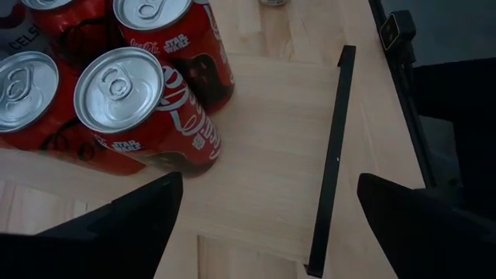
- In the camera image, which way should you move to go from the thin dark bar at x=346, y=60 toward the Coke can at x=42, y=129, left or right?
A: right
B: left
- B: left
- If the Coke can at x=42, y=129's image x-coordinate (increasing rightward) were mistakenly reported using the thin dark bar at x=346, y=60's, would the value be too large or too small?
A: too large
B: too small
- A: too large
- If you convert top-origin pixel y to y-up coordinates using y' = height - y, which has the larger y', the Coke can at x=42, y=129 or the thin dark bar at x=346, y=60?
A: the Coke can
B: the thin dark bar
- B: the thin dark bar
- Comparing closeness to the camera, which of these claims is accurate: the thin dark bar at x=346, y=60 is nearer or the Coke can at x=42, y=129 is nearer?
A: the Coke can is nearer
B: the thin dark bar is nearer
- A: the Coke can is nearer
